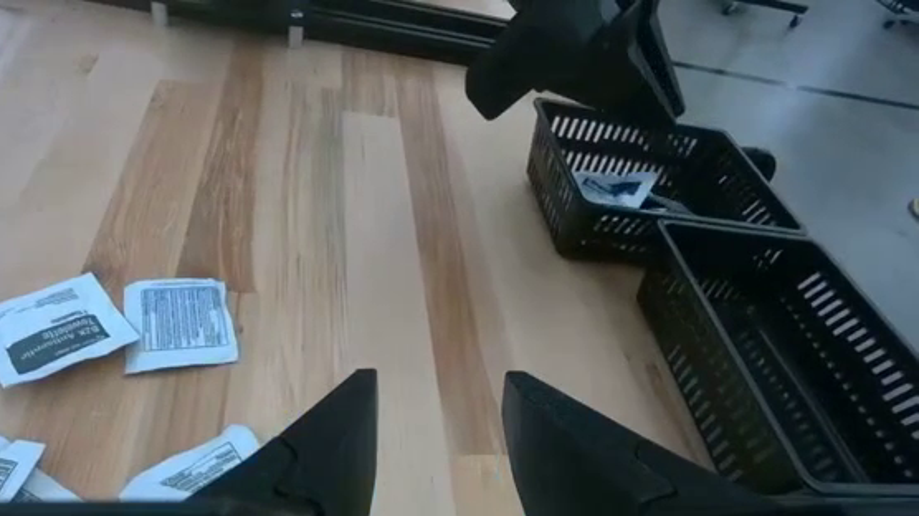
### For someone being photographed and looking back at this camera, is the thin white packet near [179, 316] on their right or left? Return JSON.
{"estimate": "right"}

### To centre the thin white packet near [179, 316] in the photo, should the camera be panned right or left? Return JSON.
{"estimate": "left"}

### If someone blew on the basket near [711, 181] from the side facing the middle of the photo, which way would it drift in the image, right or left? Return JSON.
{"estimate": "right"}

